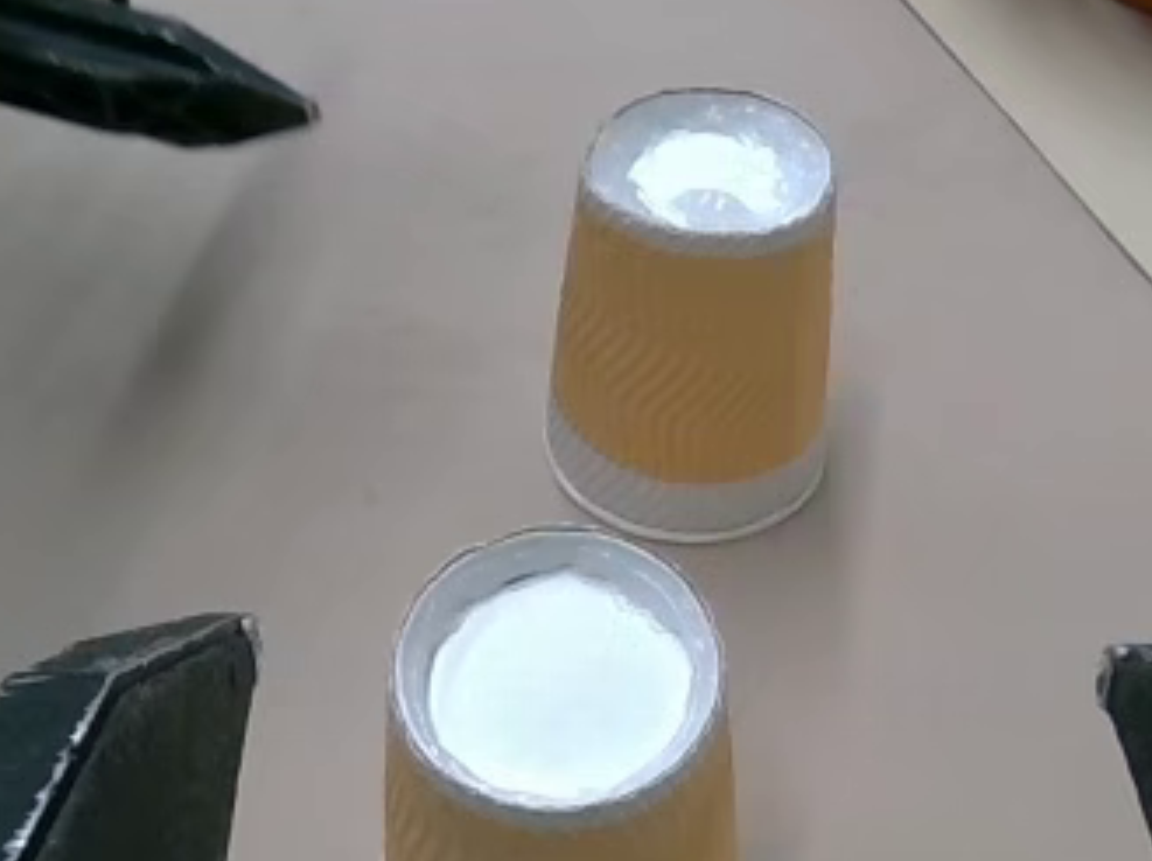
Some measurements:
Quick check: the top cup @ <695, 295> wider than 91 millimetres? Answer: Nope.
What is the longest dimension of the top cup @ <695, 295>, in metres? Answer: 0.101 metres.
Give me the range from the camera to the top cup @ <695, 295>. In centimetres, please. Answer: 28.5 centimetres.
